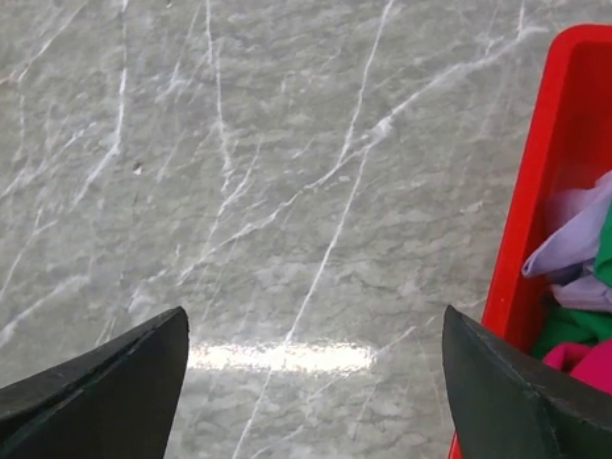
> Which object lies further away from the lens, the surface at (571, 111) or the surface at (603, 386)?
surface at (571, 111)
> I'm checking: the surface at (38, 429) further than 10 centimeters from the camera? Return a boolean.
False
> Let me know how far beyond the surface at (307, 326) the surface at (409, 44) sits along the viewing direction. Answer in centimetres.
6.3
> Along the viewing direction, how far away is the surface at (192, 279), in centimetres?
43.4
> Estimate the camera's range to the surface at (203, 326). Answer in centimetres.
41.5
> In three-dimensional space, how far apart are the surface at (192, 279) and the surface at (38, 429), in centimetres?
36.2
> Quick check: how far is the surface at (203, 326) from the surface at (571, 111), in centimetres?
31.4
